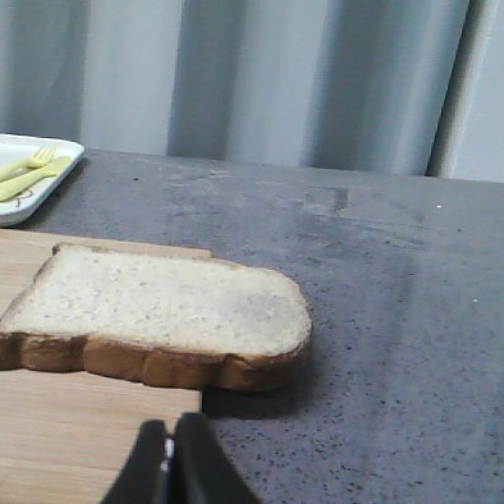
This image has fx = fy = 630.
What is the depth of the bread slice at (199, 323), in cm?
28.1
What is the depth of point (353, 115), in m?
0.741
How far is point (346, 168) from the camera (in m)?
0.768
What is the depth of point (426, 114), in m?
0.700
